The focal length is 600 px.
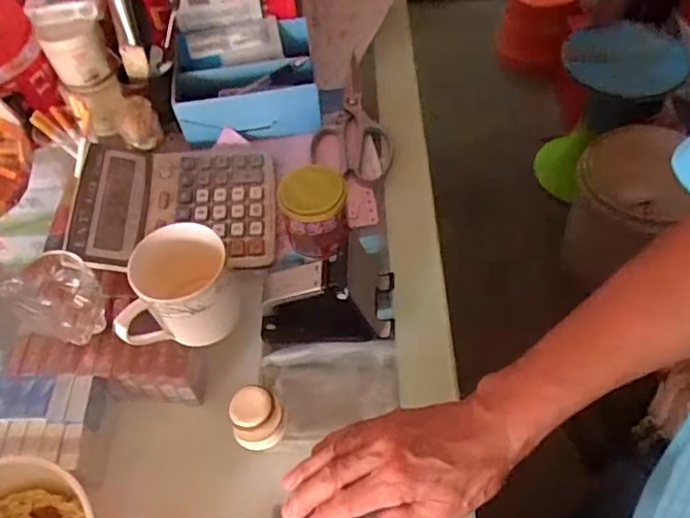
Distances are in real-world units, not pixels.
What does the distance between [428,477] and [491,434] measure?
54 millimetres

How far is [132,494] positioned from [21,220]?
72.6cm

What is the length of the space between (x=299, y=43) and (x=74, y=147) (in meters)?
0.280

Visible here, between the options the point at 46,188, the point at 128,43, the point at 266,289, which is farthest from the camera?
the point at 46,188

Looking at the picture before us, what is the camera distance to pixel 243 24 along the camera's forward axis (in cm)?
67.5

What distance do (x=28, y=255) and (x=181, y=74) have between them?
32.93 inches

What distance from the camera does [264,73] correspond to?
0.664 meters

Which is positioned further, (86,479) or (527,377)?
(86,479)

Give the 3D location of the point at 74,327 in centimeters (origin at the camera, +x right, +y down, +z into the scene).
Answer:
(-24.1, 6.1, 53.5)

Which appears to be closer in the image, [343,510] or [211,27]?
[343,510]

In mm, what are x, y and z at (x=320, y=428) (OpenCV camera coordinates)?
(-29, 196, 694)

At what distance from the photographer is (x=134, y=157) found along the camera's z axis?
2.100ft

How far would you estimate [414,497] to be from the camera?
1.371ft

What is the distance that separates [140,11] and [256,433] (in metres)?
0.437

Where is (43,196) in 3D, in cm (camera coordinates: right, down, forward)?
(-59.1, -12.2, 117.7)

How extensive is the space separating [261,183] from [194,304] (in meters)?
0.193

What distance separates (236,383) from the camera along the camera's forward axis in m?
0.749

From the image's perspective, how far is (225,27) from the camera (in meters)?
0.674

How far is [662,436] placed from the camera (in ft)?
1.820

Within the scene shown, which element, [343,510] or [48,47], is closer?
[343,510]

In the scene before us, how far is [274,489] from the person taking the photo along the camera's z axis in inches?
27.73

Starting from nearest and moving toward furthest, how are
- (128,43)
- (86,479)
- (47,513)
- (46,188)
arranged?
(47,513), (128,43), (86,479), (46,188)

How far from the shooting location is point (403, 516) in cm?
42.8
